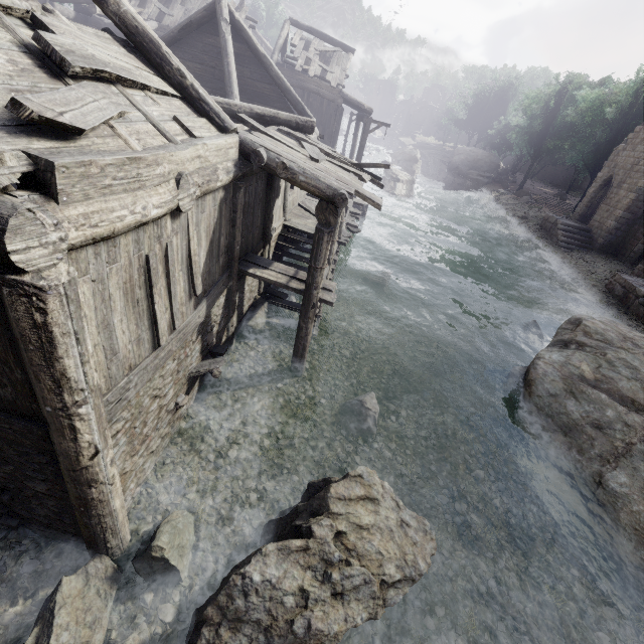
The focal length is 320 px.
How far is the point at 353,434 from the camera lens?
8.37 m

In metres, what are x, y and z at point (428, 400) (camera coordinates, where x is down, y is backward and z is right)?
(2.49, -10.14, 3.34)

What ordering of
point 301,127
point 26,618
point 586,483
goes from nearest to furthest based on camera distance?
point 26,618, point 586,483, point 301,127

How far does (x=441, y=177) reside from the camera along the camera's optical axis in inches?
1873

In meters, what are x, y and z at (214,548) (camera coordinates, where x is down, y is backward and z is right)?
(3.99, -5.66, -1.88)

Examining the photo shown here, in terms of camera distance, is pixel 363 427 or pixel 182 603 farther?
pixel 363 427

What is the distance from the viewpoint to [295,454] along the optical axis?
24.7 feet

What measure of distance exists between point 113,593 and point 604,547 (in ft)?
32.6

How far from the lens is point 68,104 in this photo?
3357 millimetres

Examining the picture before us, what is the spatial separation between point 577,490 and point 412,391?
15.4ft

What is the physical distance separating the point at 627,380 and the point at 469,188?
40169mm

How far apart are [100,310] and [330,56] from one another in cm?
2592

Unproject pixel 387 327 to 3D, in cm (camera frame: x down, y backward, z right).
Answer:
(22, -1291, 264)

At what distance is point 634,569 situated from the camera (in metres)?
6.87

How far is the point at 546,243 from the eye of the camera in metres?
26.0

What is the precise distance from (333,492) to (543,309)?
16971 mm

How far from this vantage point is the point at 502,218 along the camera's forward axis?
31062mm

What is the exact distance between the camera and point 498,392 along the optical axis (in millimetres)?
11156

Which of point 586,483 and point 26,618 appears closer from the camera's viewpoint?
point 26,618

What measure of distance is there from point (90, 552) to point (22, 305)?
173 inches

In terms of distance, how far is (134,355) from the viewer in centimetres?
479

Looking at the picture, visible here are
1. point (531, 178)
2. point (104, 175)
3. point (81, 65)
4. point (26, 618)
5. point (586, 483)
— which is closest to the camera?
point (104, 175)

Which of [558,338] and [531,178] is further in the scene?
[531,178]
